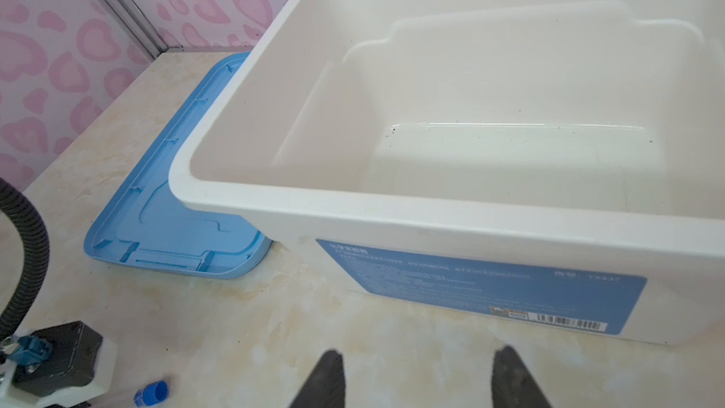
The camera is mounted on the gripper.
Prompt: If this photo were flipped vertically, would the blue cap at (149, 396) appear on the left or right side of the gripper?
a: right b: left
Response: b: left

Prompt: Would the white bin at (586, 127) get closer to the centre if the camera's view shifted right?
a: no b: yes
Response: b: yes

